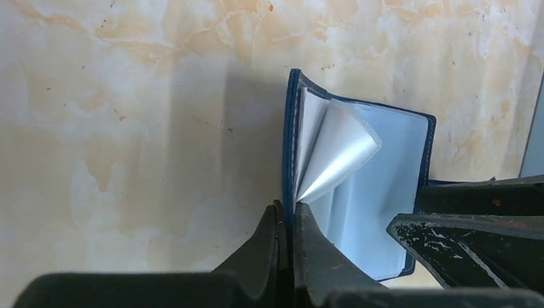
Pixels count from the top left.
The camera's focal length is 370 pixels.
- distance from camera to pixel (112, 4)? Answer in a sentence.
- The distance from the camera to pixel (112, 4) is 0.137 m.
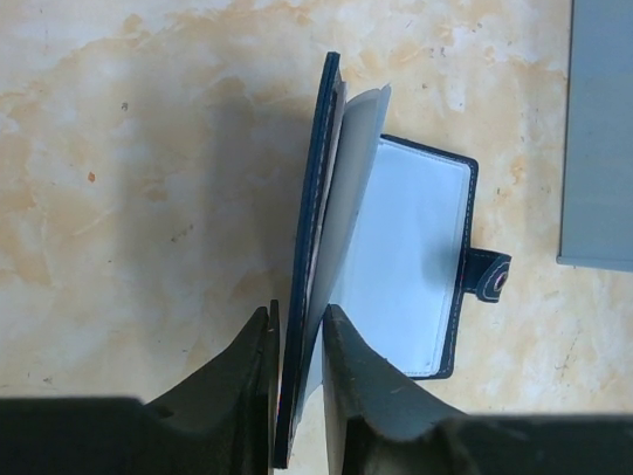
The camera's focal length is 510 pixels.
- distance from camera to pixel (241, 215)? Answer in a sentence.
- The distance from the camera to pixel (241, 215) is 0.183 m.
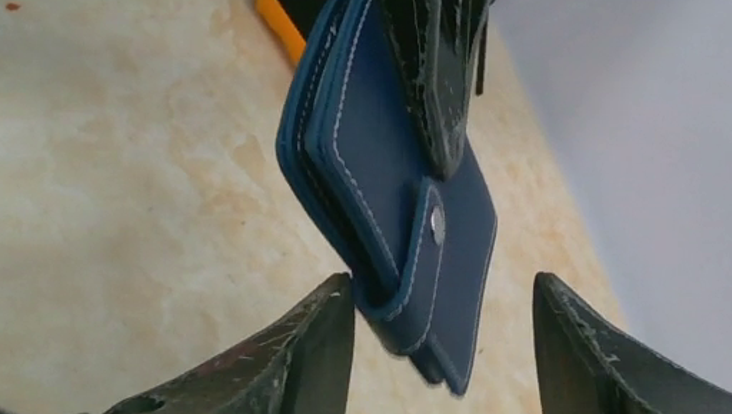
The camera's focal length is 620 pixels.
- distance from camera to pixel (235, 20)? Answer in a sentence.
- The distance from the camera to pixel (235, 20) is 0.485 m.
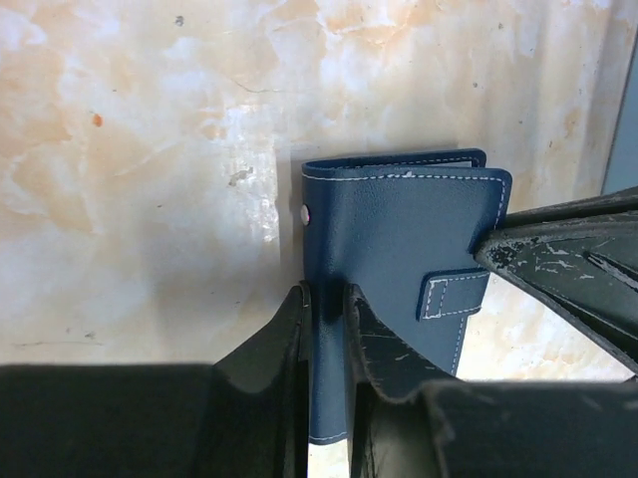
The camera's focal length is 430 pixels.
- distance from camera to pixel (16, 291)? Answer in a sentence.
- The distance from the camera to pixel (16, 291) is 0.109 m.
